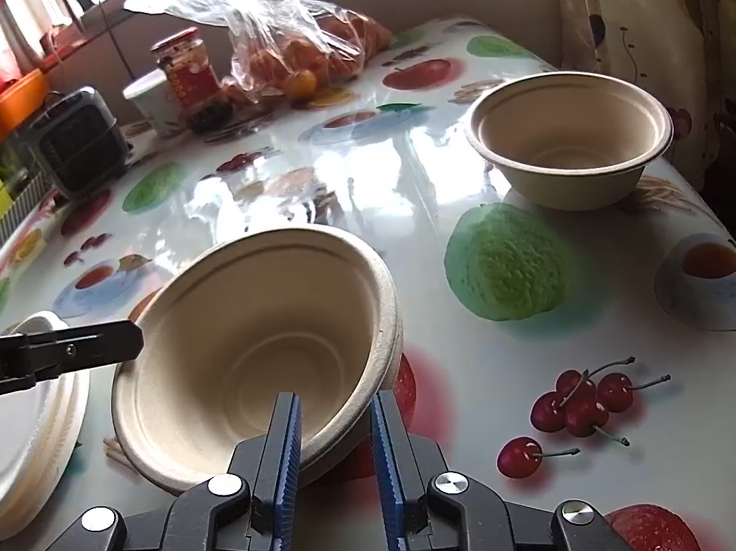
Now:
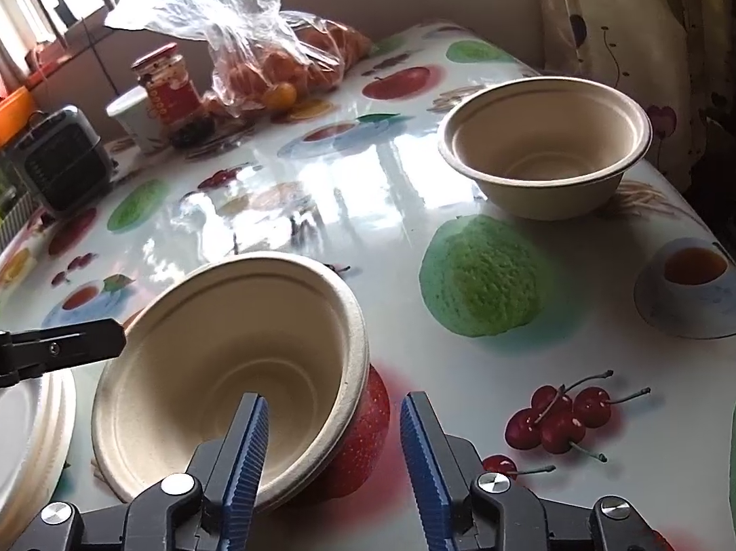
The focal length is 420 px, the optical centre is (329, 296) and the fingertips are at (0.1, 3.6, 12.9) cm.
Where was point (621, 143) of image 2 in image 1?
[642, 139]
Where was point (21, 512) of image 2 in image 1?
[30, 491]
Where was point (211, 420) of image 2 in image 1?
[234, 396]
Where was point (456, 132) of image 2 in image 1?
[481, 121]
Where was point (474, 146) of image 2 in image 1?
[499, 135]
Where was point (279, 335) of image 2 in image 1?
[305, 308]
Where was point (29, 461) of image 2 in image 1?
[39, 440]
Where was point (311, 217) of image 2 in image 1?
[333, 200]
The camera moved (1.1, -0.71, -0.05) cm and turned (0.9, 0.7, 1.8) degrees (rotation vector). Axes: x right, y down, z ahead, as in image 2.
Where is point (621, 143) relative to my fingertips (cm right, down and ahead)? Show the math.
Same point in image 1: (642, 139)
Lens distortion: too large to triangulate
Depth ≈ 19.3 cm
Right of the camera ≈ 17.4 cm
Down from the camera ≈ -9.1 cm
From the fingertips = (right, down, depth) − fingertips = (17.4, -9.1, 19.3) − (0.1, 3.6, 12.9) = (17.3, -12.7, 6.4) cm
Would closing now pinch that exact spot? no
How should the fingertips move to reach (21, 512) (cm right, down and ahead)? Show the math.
Same point in image 1: (30, 491)
Lens distortion: too large to triangulate
Depth ≈ 17.3 cm
Right of the camera ≈ -18.2 cm
Down from the camera ≈ 12.8 cm
From the fingertips = (right, down, depth) − fingertips = (-18.2, 12.8, 17.3) − (0.1, 3.6, 12.9) = (-18.3, 9.2, 4.4) cm
Would closing now pinch that exact spot? no
